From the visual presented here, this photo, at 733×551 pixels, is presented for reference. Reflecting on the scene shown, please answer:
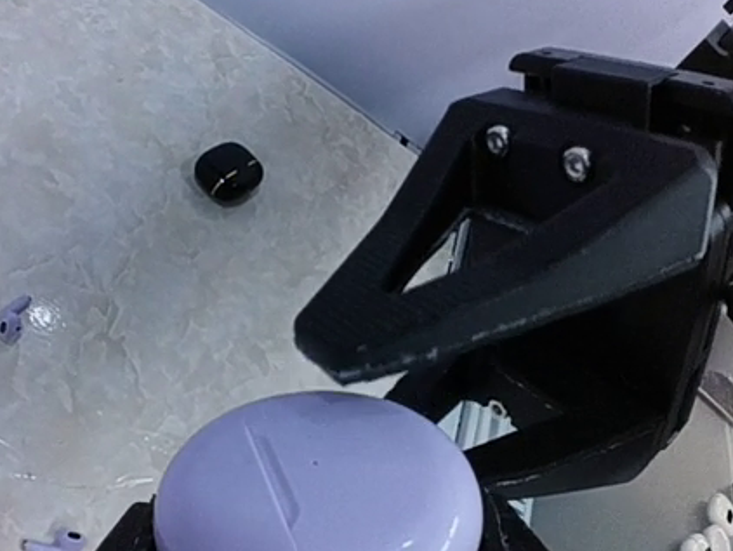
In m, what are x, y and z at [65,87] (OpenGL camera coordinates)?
(-0.235, 0.145, -0.424)

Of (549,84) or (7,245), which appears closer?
(549,84)

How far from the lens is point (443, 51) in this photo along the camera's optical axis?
2.139ft

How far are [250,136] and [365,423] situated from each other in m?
0.461

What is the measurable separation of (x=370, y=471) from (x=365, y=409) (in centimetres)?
1.5

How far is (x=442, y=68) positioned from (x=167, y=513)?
655 mm

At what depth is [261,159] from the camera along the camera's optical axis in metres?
0.510

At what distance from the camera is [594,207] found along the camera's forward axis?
0.338 ft

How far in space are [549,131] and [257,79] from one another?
502 mm

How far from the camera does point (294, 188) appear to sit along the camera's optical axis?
0.513 metres

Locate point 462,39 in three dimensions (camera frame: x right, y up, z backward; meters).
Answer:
(0.110, 0.257, -0.637)

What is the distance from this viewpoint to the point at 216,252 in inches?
16.83

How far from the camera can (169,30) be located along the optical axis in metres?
0.537

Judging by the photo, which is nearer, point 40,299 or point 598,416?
point 598,416

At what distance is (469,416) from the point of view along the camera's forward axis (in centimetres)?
47.9

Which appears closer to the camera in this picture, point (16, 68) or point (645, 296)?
point (645, 296)

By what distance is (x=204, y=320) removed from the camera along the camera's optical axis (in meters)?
0.391
